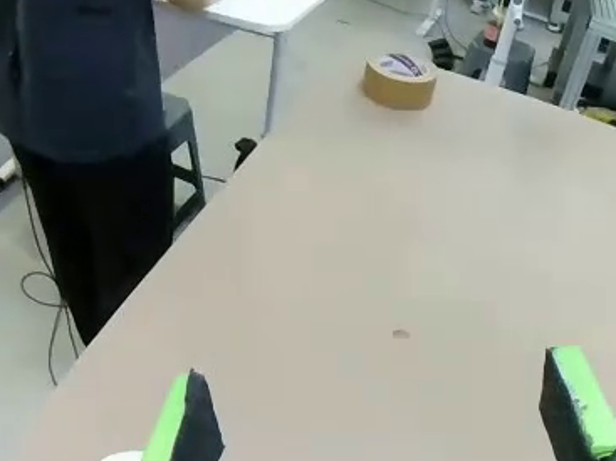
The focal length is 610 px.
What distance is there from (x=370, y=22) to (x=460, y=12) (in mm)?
790

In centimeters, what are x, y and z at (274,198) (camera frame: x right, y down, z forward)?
(-3.8, -3.5, 67.6)

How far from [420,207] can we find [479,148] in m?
0.18

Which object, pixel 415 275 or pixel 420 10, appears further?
pixel 420 10

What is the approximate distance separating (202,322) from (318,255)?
14.5cm

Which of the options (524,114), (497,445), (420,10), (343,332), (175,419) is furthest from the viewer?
(420,10)

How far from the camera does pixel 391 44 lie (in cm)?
321.0

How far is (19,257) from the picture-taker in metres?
1.72

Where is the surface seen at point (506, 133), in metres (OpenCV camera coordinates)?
(0.292, -0.142, 0.855)

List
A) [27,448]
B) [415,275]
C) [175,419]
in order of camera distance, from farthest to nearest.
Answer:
[415,275] → [27,448] → [175,419]

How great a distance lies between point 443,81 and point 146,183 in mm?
512

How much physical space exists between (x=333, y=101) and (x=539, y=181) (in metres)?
0.31

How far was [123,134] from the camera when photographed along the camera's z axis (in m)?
0.87

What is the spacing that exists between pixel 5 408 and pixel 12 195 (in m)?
0.84

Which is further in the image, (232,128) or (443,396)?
(232,128)

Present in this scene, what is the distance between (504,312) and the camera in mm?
589

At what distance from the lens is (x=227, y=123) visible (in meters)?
2.43

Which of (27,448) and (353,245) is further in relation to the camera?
(353,245)

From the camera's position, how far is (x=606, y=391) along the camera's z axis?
1.718ft

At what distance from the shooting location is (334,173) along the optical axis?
28.65 inches

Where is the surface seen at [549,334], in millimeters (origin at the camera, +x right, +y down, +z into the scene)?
(242, 107, 572)

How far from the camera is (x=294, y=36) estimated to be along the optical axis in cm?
314.7

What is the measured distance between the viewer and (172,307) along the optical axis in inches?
21.36
